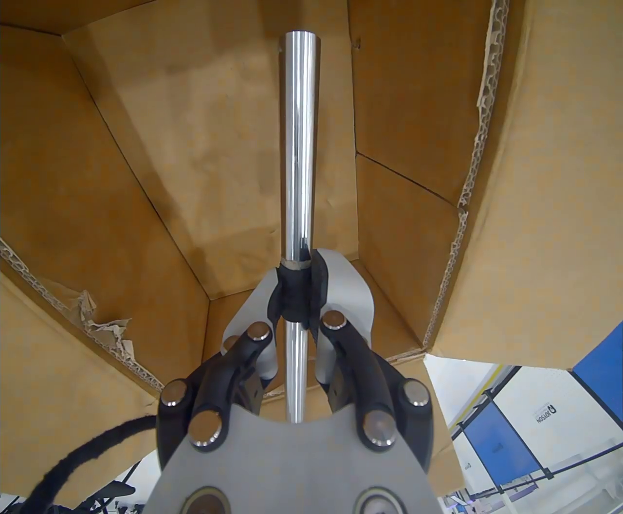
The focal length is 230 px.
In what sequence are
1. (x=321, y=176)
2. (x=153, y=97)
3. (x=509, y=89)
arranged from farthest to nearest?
(x=321, y=176), (x=153, y=97), (x=509, y=89)

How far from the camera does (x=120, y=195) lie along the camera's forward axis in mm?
190

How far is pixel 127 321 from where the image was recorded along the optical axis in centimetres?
16.0

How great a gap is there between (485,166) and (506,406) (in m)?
3.99

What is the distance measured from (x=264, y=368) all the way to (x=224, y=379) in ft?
0.06

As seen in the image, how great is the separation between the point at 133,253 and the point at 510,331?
0.31 m

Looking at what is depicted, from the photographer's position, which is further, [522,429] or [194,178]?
[522,429]

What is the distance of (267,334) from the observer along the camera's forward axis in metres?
0.09

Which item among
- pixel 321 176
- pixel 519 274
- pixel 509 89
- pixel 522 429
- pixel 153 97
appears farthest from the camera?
pixel 522 429

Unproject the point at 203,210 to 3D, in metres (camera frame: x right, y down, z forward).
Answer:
(-0.113, -0.050, 0.254)

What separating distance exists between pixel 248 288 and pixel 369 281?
167mm

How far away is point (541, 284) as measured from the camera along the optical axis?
14.0 centimetres

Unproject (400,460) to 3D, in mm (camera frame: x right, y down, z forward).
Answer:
(21, 45, 50)

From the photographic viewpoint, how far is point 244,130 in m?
0.22

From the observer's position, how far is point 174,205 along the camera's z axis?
0.800 feet

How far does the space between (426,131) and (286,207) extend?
0.339 ft

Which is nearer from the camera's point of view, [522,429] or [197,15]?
[197,15]

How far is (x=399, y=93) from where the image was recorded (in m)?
0.15

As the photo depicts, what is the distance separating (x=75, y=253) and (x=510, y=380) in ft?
12.49

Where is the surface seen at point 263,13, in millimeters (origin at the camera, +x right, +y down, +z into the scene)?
(-34, -192, 168)

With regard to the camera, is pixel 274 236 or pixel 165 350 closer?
pixel 165 350

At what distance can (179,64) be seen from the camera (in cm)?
17.6

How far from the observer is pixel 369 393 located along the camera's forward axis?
0.210 ft
